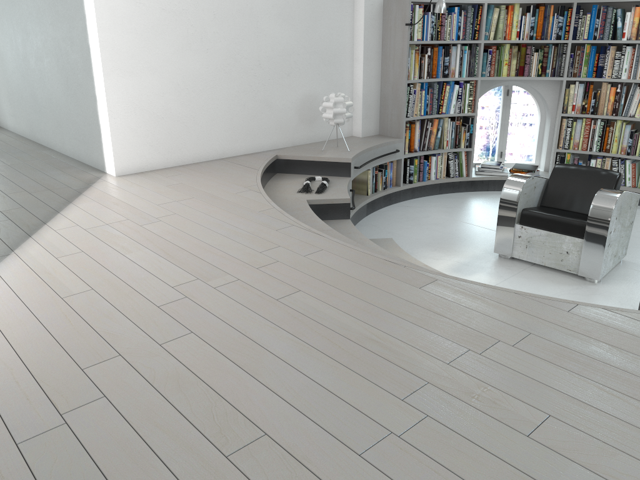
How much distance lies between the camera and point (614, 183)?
429cm

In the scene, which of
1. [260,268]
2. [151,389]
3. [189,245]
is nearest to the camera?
[151,389]

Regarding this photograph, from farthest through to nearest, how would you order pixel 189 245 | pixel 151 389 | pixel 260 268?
pixel 189 245, pixel 260 268, pixel 151 389

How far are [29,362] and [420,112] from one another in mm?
4785

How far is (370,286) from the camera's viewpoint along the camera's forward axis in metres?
2.42

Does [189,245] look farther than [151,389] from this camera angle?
Yes

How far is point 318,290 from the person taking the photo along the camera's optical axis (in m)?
2.38

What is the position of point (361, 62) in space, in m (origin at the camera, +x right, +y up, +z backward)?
(0.42, 1.63, -5.62)

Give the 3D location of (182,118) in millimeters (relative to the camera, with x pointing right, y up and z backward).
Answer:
(-1132, 862, -4553)

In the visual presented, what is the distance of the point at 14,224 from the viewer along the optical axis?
3.23m

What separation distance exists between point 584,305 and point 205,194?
249 centimetres

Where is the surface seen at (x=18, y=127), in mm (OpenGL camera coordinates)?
(-3285, 1041, -6035)

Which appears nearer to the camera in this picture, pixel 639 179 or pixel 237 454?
pixel 237 454

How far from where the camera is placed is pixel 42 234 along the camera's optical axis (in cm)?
307

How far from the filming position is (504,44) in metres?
5.99

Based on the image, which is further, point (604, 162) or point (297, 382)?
point (604, 162)

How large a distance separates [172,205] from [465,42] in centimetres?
379

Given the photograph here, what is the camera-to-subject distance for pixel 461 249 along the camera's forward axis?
15.5 feet

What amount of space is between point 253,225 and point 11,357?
153 cm

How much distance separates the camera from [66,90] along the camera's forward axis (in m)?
4.67

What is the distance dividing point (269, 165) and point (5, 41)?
3.22 m

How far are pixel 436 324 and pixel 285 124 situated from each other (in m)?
3.54

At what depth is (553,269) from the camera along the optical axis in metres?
4.30
